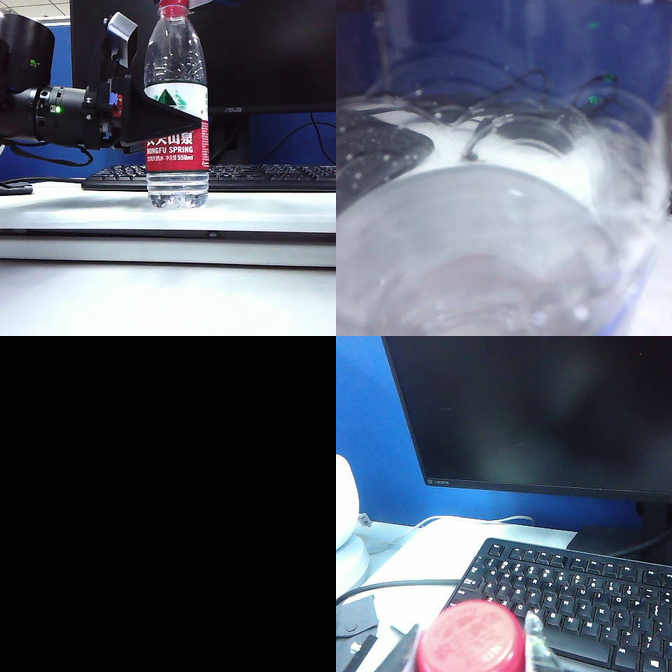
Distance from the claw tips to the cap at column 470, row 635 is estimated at 0.3 centimetres.
